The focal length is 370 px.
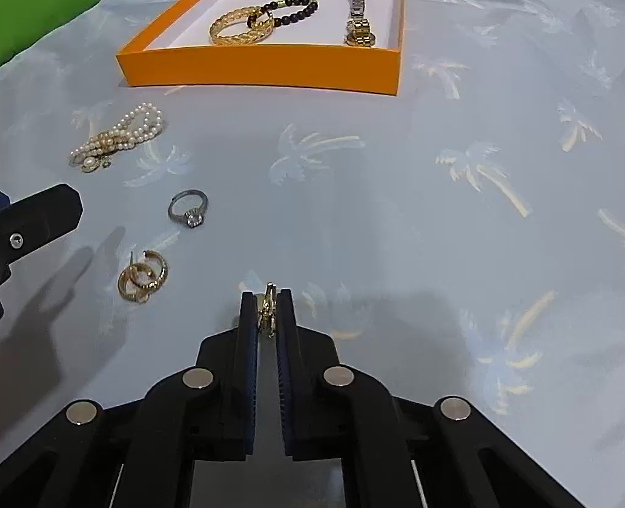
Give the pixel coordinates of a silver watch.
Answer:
(358, 14)

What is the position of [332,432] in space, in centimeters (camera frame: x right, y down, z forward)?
(0.5, 3.8, 7.3)

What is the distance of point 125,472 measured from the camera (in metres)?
0.051

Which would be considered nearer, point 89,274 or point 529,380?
point 529,380

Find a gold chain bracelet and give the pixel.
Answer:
(241, 28)

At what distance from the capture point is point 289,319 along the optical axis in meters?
0.106

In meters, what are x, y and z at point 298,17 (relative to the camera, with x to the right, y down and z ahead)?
(-0.007, -0.204, 0.281)

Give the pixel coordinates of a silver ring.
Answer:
(189, 209)

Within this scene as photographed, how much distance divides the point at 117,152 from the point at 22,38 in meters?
0.415

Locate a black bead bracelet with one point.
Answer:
(294, 8)

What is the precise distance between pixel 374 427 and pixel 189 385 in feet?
0.132

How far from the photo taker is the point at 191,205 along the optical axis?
17.4 centimetres

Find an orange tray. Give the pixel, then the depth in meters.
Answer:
[264,72], 0.218 meters

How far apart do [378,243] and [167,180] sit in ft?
0.372

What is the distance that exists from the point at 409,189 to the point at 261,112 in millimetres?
101

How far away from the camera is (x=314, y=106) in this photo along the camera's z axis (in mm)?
210

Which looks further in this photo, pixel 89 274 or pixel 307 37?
pixel 307 37

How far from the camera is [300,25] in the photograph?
277mm

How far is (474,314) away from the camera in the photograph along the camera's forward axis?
0.134 metres

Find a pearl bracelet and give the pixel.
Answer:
(119, 138)

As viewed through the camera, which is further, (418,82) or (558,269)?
(418,82)

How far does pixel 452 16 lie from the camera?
0.889 ft

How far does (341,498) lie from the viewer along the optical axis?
102 mm
